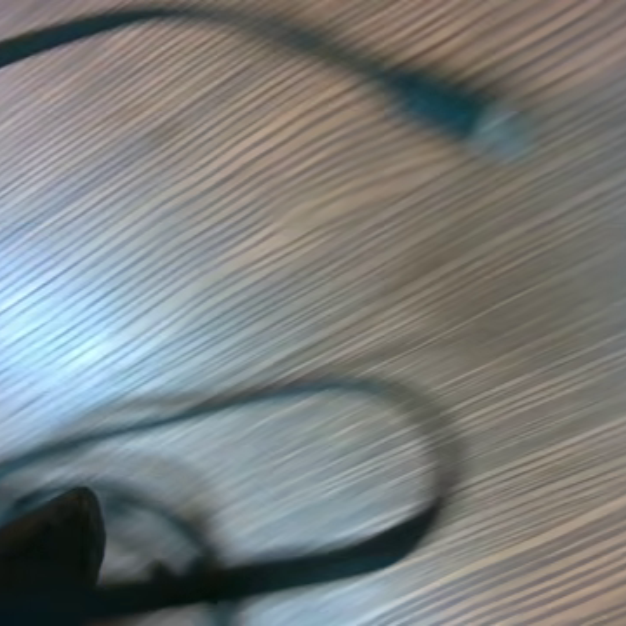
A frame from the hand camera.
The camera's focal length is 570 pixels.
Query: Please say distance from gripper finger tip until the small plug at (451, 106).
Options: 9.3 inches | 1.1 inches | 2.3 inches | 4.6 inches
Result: 4.6 inches
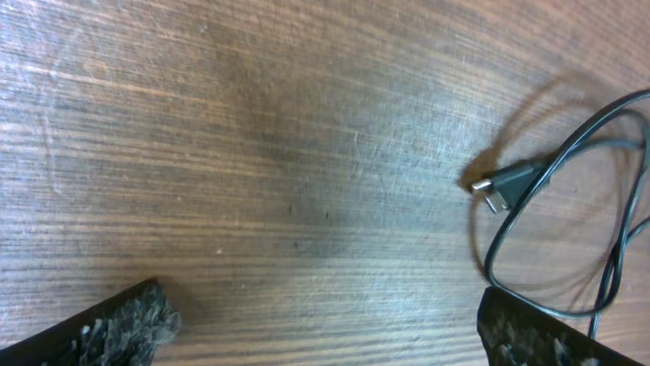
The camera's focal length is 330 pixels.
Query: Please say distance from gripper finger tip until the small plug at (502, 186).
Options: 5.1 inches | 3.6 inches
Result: 3.6 inches
